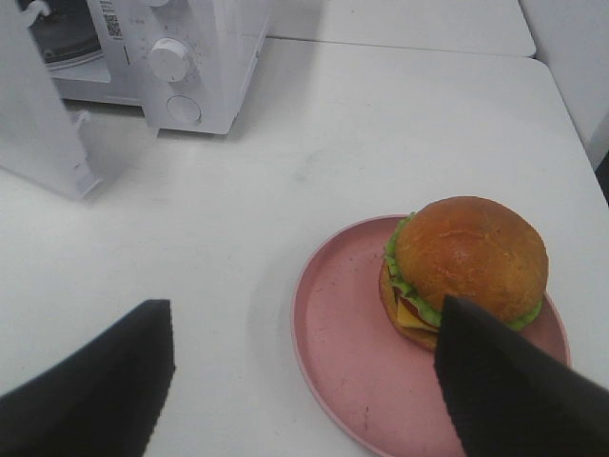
Which is closer: point <404, 258>, point <21, 119>? Answer: Point <404, 258> is in front.
depth from camera for point <226, 189>
Give it in millimetres. Answer: Estimated at 495 mm.
Need depth of point <162, 277> from the camera. Give it in millimetres. Answer: It's 422 mm away.
Work out how much farther point <126, 174> lies from the camera than point <546, 301> does. Give it in millimetres. Answer: The gap is 134 mm.
Where along the depth axis is point <302, 27>, counting from the camera? Give it in millimetres. Answer: It's roughly 726 mm from the lens.
